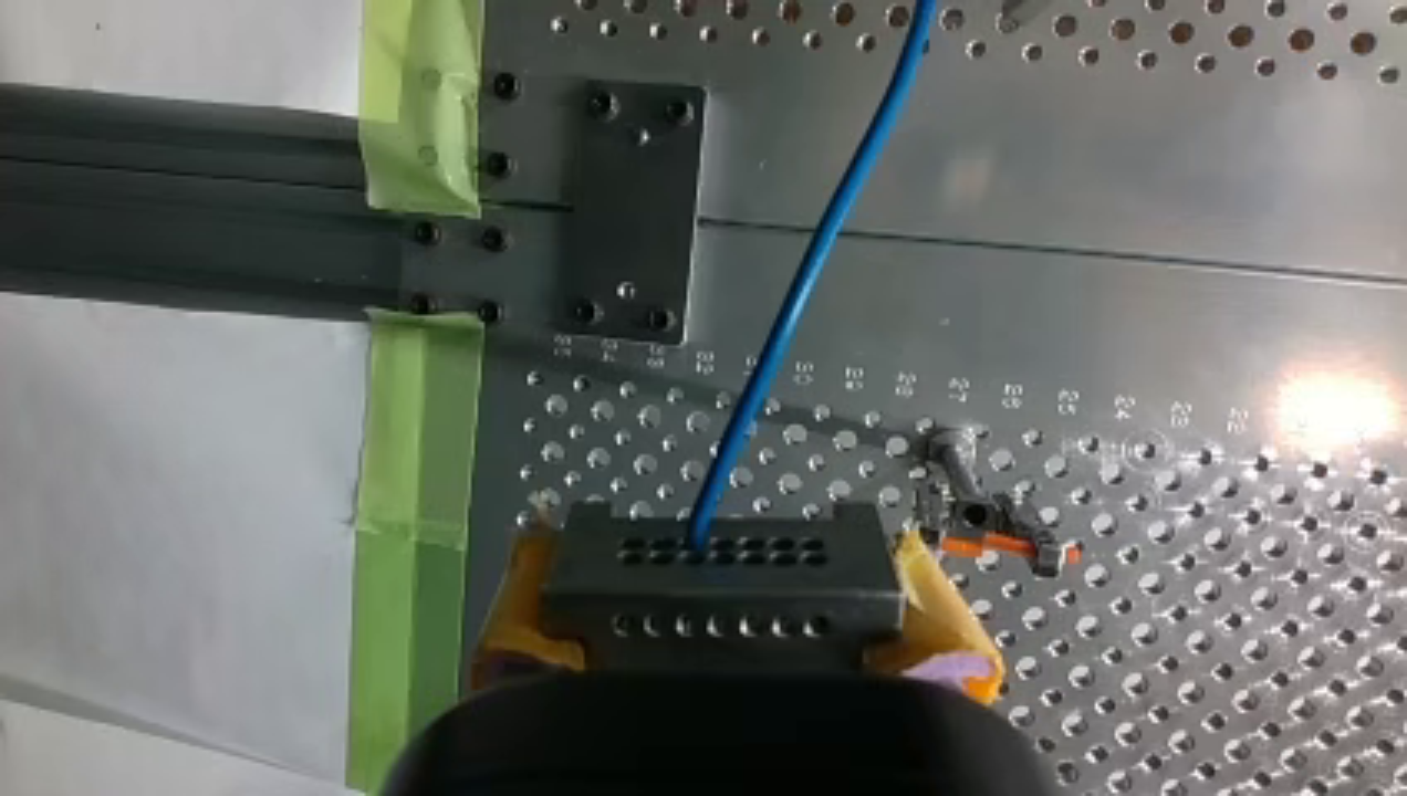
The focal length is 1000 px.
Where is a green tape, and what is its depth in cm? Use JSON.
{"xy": [426, 349], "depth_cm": 42.1}
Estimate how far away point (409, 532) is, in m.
0.43
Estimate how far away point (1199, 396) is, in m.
0.37
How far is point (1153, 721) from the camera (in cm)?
38.7
